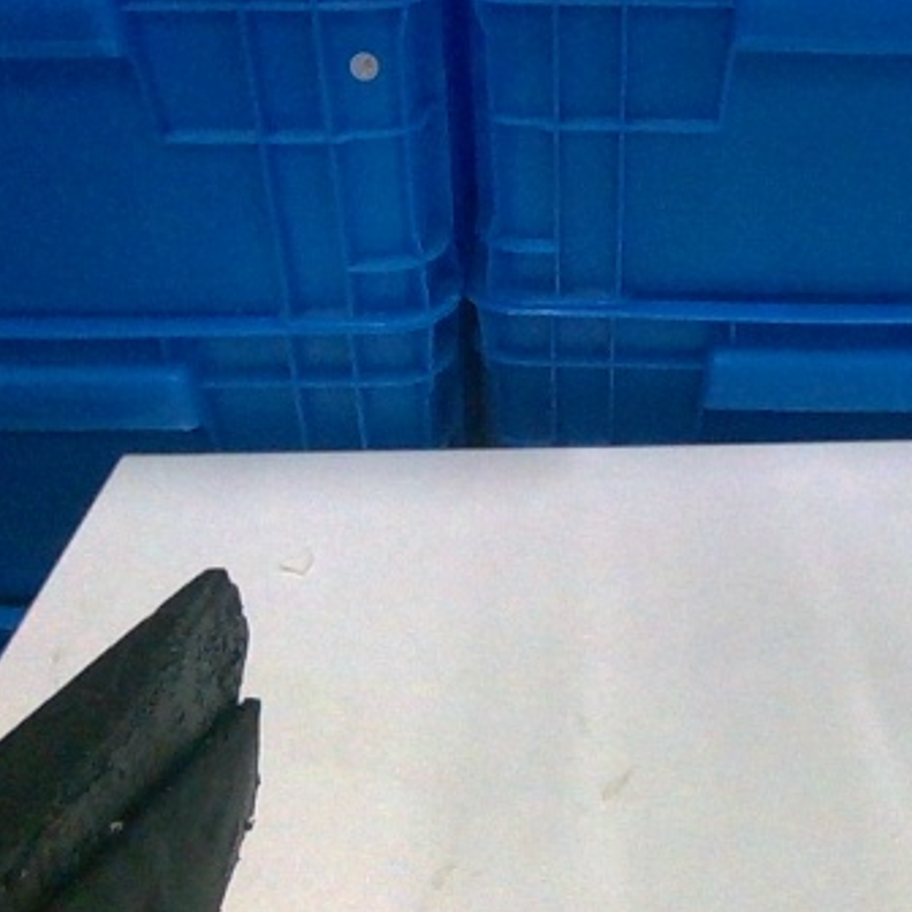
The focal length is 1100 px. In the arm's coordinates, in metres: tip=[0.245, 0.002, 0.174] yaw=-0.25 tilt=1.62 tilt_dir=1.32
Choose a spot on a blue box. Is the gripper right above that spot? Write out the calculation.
Blue box: pixel (641, 373)
Spot straight below the gripper: below the image
Error right in the image ≈ 0.009 m
Error up in the image ≈ 0.357 m
Image right, in the arm's axes = (cos(yaw), sin(yaw)) = (cos(-0.25), sin(-0.25)) = (0.969, -0.247)
Image up, in the arm's axes = (-sin(yaw), cos(yaw)) = (0.247, 0.969)
Move = error right * image right + error up * image up = 0.009 * (0.969, -0.247) + 0.357 * (0.247, 0.969) = (0.097, 0.344) m
Target = tip + move = (0.245, 0.002) + (0.097, 0.344) = (0.342, 0.346) m
Distance to move = sqrt(0.097^2 + 0.344^2) = 0.357 m
Lined up (within 0.02 m)? 0.357 >= 0.02, so no
